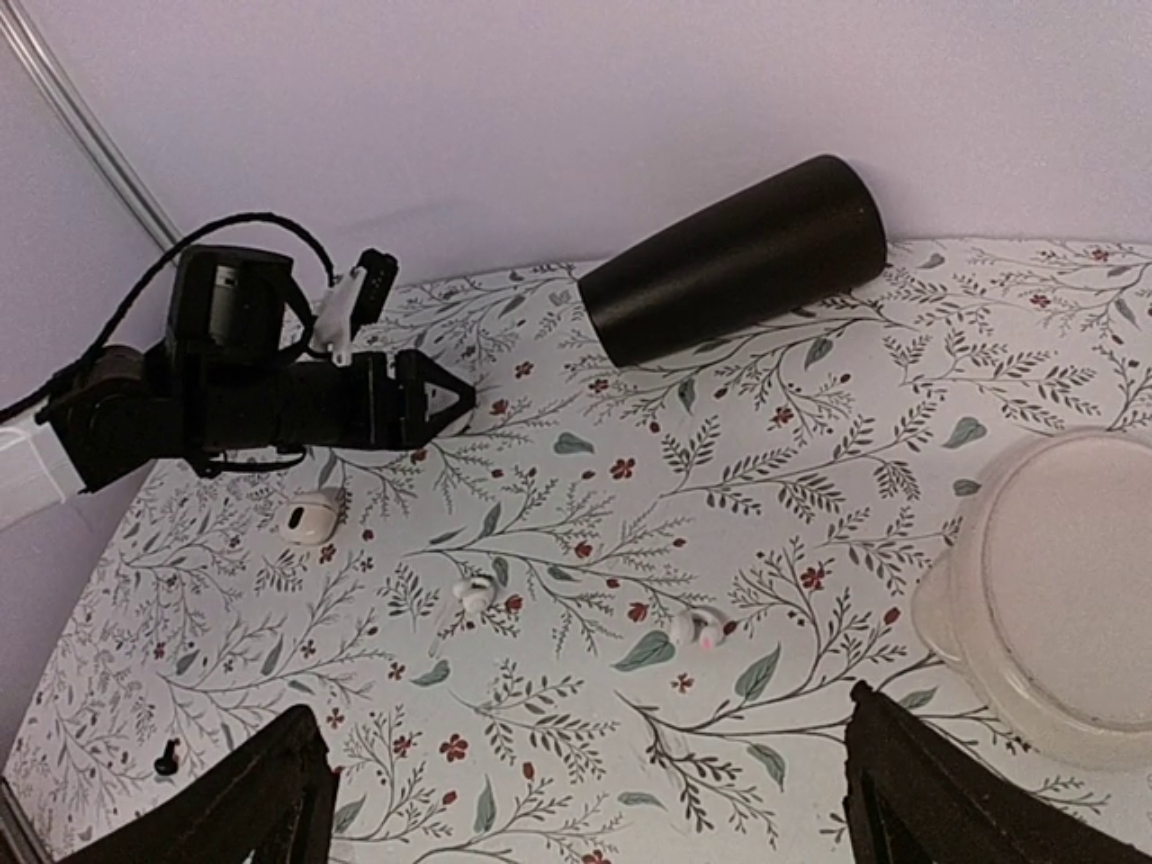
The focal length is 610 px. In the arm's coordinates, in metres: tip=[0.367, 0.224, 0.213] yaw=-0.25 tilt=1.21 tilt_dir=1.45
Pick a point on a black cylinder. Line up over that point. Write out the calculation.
Black cylinder: at (798, 238)
Going straight down, the gripper lands at: (736, 824)
Error right in the image: about 0.108 m
Error up in the image: about 0.314 m
Image right, in the arm's axes = (cos(yaw), sin(yaw)) = (cos(-0.25), sin(-0.25)) = (0.969, -0.247)
Image up, in the arm's axes = (-sin(yaw), cos(yaw)) = (0.247, 0.969)
Move = error right * image right + error up * image up = 0.108 * (0.969, -0.247) + 0.314 * (0.247, 0.969) = (0.182, 0.278) m
Target = tip + move = (0.367, 0.224) + (0.182, 0.278) = (0.549, 0.502) m
Distance to move = sqrt(0.182^2 + 0.278^2) = 0.332 m
Lined up already (within 0.02 m)? 0.332 >= 0.02, so no
